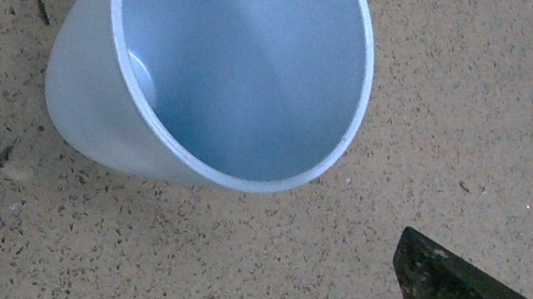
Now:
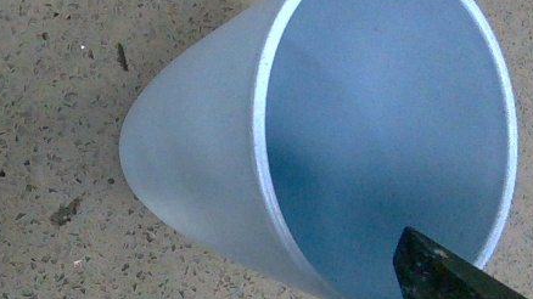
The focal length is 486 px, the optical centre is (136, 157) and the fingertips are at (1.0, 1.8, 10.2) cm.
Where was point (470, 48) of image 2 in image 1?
out of view
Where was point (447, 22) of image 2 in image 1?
out of view
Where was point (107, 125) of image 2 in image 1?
[33, 77]
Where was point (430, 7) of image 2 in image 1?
out of view
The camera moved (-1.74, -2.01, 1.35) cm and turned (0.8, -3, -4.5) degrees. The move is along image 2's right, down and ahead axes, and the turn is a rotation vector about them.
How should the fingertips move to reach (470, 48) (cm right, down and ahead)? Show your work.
Same point in image 1: out of view, so can't triangulate
Depth by eye ≈ 11.4 cm
Right of the camera ≈ 8.0 cm
Down from the camera ≈ -2.6 cm
Offset = (right, down, depth) - fingertips = (8.0, -2.6, 11.4) - (1.0, 1.8, 10.2) = (7.0, -4.4, 1.2) cm
Between the fingers? no
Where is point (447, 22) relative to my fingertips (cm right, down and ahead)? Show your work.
Same point in image 1: out of view, so can't triangulate
Depth by eye ≈ 11.4 cm
Right of the camera ≈ 7.5 cm
Down from the camera ≈ -3.2 cm
Offset = (right, down, depth) - fingertips = (7.5, -3.2, 11.4) - (1.0, 1.8, 10.2) = (6.5, -5.0, 1.2) cm
Between the fingers? no
